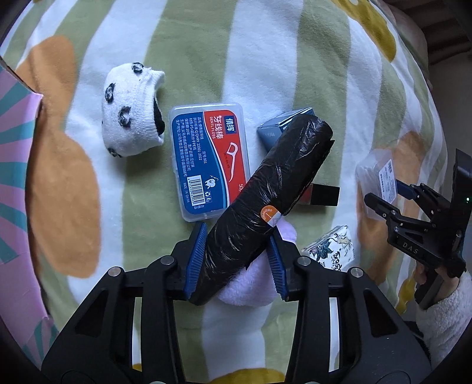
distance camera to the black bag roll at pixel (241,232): 98 mm
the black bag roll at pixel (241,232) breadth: 27 mm
